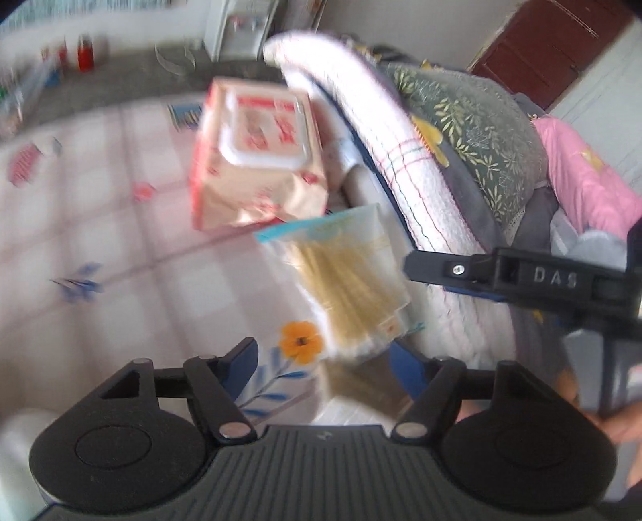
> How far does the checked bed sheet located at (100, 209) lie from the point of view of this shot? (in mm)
approximately 206 millimeters
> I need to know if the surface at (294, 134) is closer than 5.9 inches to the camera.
no
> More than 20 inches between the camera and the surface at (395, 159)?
no
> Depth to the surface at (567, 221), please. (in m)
approximately 0.414 meters
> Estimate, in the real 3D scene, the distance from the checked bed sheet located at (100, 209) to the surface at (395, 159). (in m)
approximately 0.278 meters
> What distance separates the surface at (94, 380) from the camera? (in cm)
approximately 15.5 centimeters
